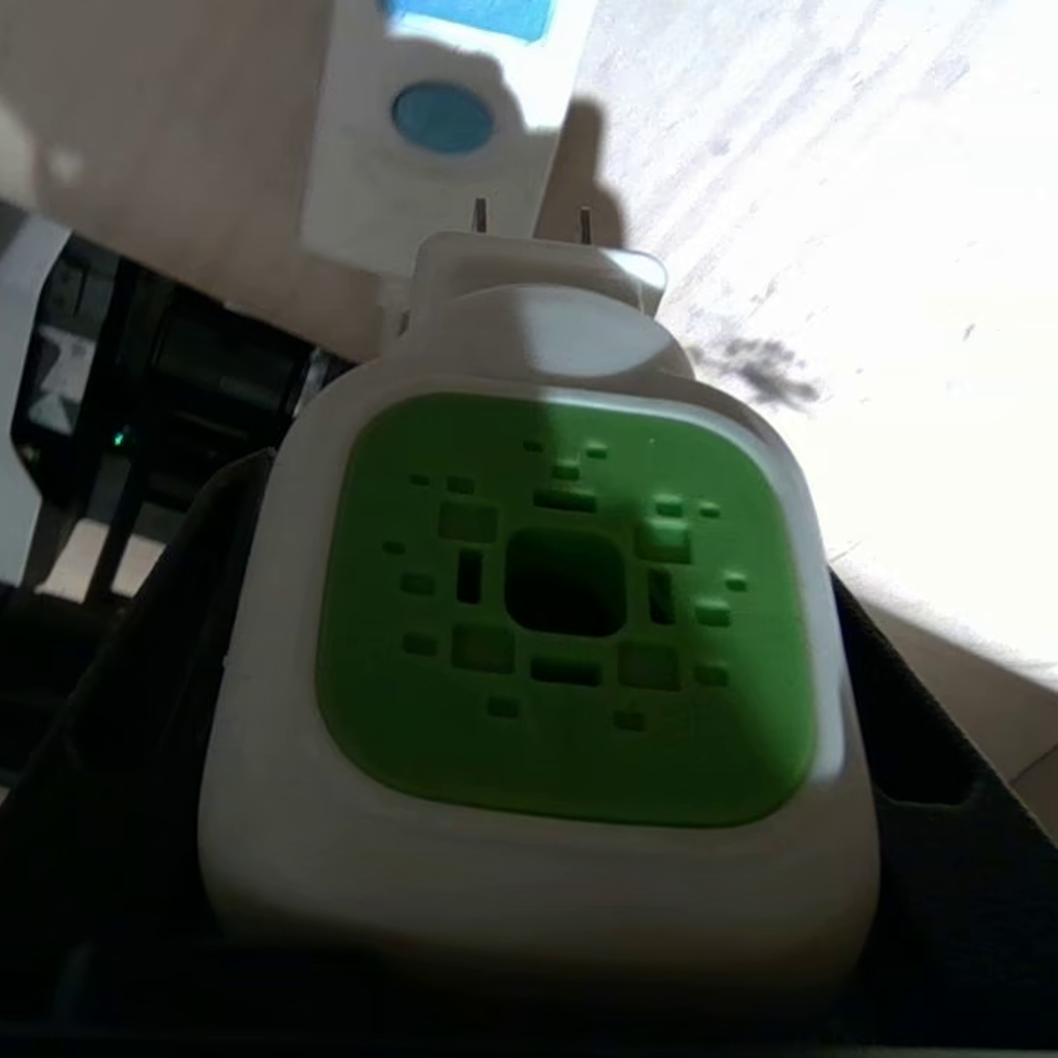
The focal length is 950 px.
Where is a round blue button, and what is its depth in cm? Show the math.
Pixel: (443, 116)
Endpoints: (391, 118), (492, 118)
Size in the image = 492 - 391 = 101 px
Physical size ≈ 2.3 cm
Depth = focal length · physical size / size in the image = 950 · 2.3 / 101 = 21.6 cm
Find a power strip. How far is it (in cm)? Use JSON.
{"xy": [406, 160], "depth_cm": 22.2}
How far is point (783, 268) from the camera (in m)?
0.24
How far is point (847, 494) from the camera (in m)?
0.28
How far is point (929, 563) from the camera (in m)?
0.30
